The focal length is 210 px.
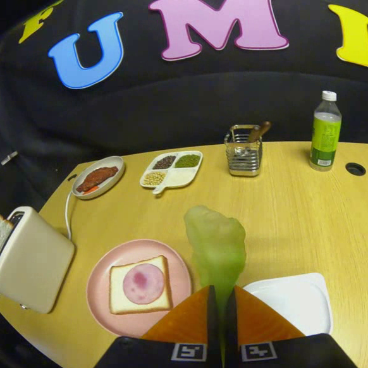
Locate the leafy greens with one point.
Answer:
(215,254)

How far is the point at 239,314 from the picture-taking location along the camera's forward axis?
90 mm

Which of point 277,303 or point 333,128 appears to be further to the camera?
point 333,128

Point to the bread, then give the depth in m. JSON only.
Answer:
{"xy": [140, 284], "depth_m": 0.283}

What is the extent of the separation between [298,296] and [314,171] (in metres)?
0.34

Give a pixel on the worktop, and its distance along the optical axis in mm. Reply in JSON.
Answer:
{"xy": [320, 223], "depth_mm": 308}

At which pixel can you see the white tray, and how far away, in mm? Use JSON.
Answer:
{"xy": [298, 298], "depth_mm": 209}

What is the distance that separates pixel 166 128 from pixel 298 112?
0.44 metres

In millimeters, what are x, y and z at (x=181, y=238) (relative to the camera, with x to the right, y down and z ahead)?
(-8, 116, 376)

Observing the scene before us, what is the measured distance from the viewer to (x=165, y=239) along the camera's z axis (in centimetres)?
38.7

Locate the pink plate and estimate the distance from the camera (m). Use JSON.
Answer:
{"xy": [99, 286], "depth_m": 0.314}

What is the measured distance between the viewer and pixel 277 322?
0.07 metres

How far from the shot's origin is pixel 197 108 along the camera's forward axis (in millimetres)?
622

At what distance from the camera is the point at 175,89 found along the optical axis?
590 millimetres

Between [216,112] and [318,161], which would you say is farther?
[216,112]

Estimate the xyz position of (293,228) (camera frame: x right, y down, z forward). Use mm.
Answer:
(190, 89, 317)

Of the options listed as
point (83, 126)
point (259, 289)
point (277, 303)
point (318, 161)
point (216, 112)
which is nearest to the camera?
point (277, 303)

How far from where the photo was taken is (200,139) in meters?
0.70

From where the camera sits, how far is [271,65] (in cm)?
47.3

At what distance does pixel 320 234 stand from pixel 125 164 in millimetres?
647

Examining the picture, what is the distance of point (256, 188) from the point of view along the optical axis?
434mm

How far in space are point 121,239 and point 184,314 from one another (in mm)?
357
